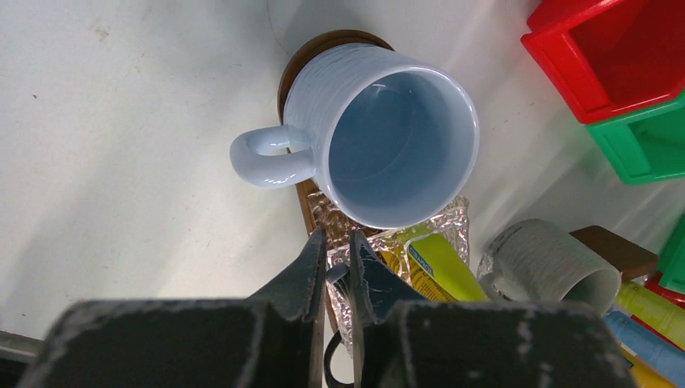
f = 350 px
The z-distance from the camera to the spot at pixel [438, 33] is 28.4 centimeters.
Measured from the camera, the spot at pixel [287, 28] is 24.5 centimeters away.
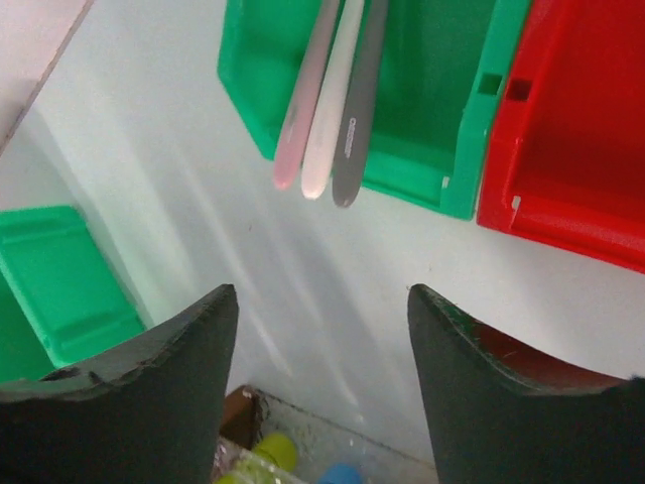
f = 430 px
The z-distance from the camera to the spot at pixel [509, 78] is 14.1 centimeters.
Measured from the camera, the spot at pixel [479, 130] is 14.9 centimeters away.
